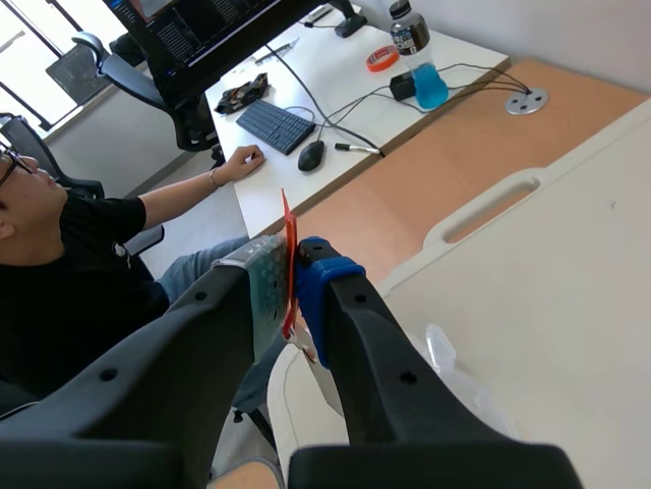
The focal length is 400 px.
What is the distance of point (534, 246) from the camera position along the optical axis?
1.081 feet

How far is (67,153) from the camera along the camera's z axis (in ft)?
9.561

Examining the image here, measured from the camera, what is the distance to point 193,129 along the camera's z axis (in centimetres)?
242.2

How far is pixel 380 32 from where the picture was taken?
1.242 metres

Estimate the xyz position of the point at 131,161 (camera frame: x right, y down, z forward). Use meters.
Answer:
(-1.566, -0.634, 3.101)

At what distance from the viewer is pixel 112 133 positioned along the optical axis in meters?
2.942

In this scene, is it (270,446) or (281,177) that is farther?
(270,446)

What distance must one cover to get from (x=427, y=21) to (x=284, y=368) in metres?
1.107

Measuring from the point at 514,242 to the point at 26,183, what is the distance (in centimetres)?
80.5

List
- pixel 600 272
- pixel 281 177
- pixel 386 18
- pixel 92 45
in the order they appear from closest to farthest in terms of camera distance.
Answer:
pixel 600 272 → pixel 281 177 → pixel 386 18 → pixel 92 45

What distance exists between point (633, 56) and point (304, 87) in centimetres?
80.1

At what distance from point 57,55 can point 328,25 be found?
92.80 inches

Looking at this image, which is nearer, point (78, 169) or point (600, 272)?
point (600, 272)

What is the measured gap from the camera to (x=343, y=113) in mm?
1043

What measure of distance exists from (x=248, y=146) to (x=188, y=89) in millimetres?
297

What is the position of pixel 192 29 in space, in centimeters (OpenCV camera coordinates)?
(-38.4, -59.1, 109.3)

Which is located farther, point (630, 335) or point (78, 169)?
point (78, 169)

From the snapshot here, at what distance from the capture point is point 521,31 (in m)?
0.809

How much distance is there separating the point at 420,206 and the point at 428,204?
15 millimetres

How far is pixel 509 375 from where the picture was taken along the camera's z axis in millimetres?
282

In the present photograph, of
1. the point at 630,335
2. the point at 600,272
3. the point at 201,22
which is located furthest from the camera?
the point at 201,22

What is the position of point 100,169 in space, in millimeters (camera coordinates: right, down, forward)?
(-1787, -562, 3048)

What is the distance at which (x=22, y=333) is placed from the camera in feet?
2.310
